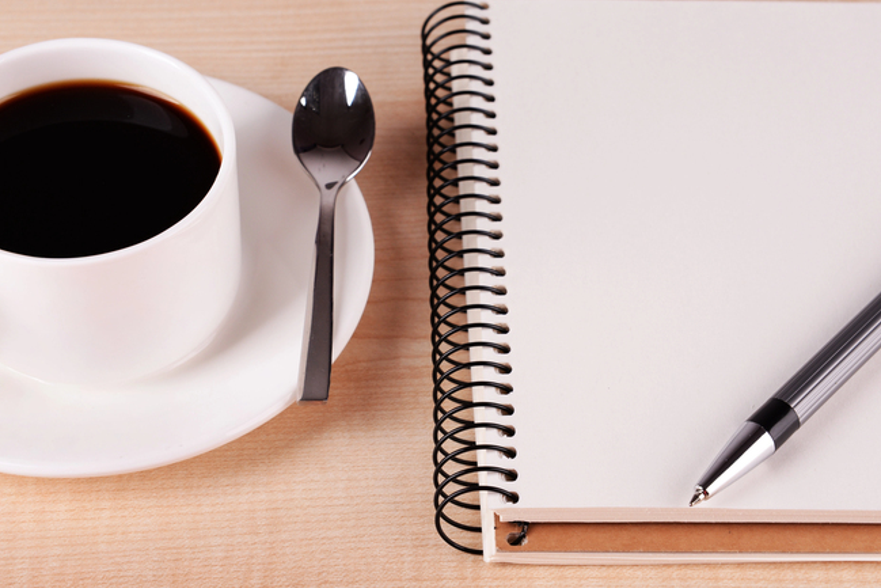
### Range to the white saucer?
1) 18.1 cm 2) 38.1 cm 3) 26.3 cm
2)

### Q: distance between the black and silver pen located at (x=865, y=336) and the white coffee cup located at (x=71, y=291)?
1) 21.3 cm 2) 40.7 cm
1)

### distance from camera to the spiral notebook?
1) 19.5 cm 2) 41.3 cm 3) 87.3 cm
2)

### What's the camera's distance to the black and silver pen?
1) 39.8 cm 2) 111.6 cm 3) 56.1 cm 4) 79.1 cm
1)

